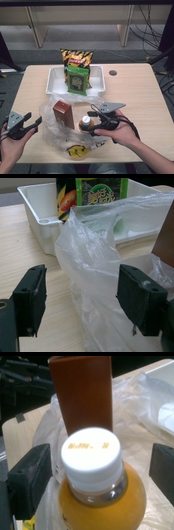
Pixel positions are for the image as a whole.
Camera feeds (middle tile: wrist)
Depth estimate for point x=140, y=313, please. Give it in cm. Roughly 7.8 cm.
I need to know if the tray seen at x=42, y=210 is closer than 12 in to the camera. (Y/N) N.
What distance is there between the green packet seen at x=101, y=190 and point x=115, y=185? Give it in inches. Best guess: 1.2 in.
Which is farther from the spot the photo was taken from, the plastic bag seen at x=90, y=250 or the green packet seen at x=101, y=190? Looks like the green packet.
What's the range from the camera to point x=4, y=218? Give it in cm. Looks like 39.9 cm.
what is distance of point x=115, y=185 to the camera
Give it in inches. 12.9 in.
